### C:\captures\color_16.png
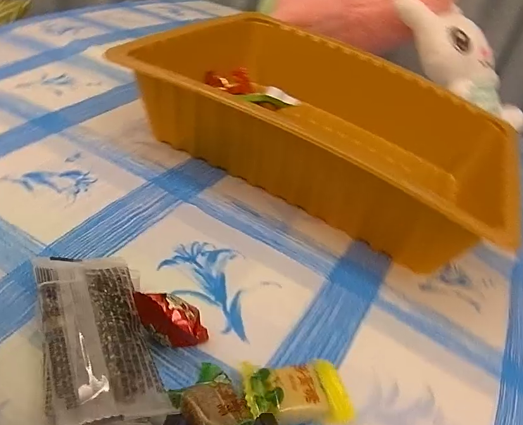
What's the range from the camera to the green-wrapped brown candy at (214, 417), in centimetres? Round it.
14 cm
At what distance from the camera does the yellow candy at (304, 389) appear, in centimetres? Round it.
17 cm
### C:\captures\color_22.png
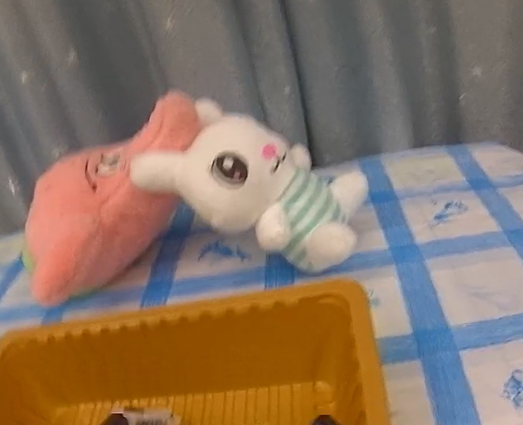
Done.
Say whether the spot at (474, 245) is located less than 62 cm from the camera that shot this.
Yes
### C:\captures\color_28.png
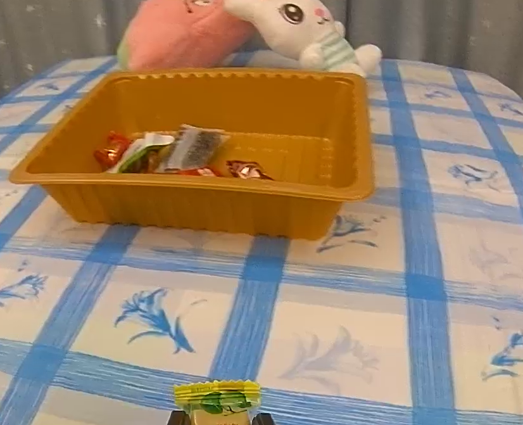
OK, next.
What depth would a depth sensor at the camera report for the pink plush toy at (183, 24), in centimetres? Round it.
57 cm
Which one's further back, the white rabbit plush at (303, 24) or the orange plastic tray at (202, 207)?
The white rabbit plush
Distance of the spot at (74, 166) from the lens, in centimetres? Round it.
40 cm
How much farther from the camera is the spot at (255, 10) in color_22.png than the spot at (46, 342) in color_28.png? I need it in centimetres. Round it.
26 cm
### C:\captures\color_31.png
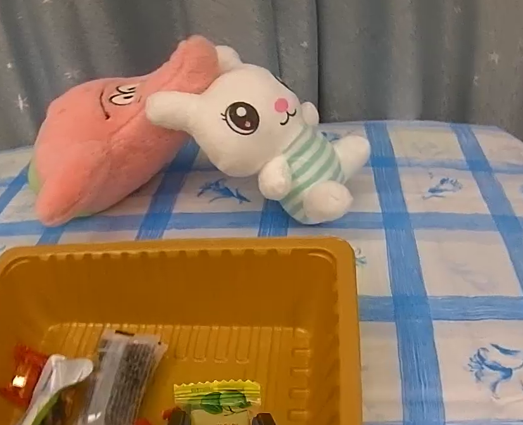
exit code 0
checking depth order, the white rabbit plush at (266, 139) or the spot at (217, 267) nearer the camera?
The spot at (217, 267)
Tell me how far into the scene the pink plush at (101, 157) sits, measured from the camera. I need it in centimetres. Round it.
42 cm
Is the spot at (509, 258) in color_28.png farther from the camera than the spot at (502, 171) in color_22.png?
No
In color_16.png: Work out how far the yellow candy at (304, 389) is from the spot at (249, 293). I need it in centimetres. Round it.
7 cm
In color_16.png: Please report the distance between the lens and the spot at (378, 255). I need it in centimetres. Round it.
28 cm
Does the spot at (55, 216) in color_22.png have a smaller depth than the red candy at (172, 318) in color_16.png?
No
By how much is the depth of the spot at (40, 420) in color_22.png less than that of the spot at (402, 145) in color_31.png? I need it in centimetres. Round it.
25 cm
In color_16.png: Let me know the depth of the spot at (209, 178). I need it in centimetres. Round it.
30 cm
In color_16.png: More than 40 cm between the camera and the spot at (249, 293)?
No
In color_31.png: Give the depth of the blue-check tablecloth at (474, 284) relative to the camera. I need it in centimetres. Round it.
36 cm
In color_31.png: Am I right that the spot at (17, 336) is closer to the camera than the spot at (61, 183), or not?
Yes
